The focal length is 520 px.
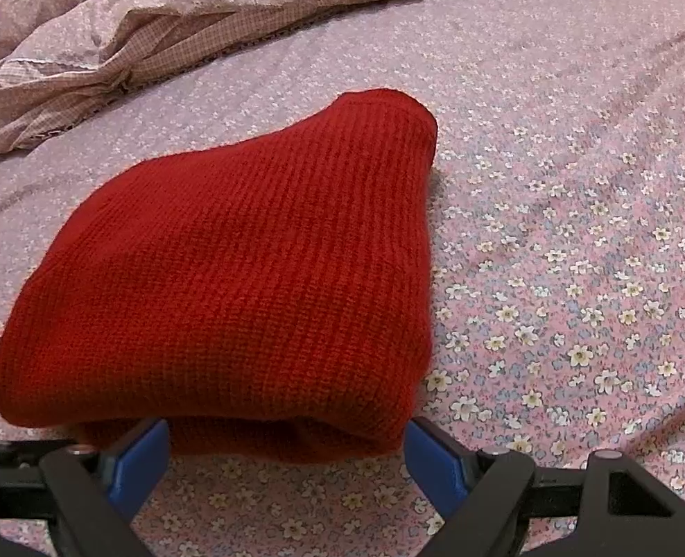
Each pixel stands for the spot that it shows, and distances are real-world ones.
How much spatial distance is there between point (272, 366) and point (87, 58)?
75.2cm

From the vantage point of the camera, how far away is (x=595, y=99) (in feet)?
1.21

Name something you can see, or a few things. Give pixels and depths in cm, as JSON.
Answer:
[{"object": "sweater", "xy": [237, 283], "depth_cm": 19.9}]

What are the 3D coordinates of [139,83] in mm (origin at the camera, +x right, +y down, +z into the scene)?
(-318, -317, 742)

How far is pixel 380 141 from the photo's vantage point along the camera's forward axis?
0.27 m

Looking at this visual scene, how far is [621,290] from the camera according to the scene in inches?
9.59

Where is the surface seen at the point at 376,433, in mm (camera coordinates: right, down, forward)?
(13, 56, 184)

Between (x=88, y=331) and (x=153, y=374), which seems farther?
(x=88, y=331)

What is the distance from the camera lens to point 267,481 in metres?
0.24

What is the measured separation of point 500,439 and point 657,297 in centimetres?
11.2

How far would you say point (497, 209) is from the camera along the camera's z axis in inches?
12.33

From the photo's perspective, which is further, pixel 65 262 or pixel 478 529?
pixel 65 262

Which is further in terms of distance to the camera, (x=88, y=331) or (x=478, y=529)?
(x=88, y=331)

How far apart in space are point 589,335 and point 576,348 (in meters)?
0.01

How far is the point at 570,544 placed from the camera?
59 mm

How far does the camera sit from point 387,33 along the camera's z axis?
1.979ft

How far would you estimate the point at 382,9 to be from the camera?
2.273 feet

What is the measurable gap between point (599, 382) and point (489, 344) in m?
0.06
